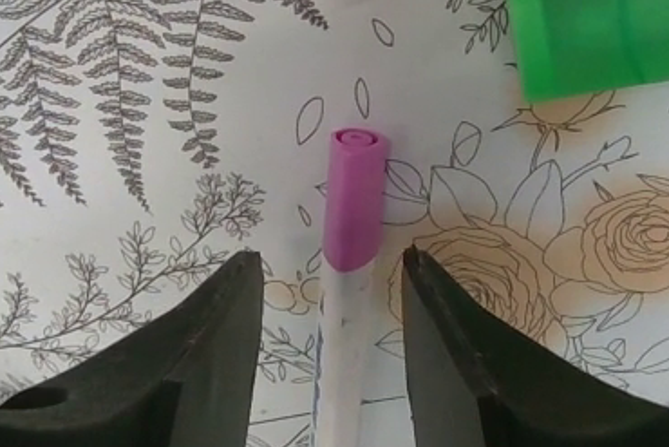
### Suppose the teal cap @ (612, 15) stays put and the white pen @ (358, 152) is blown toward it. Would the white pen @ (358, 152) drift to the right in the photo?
Yes

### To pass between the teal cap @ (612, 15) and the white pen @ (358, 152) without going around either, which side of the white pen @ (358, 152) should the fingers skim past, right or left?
Right

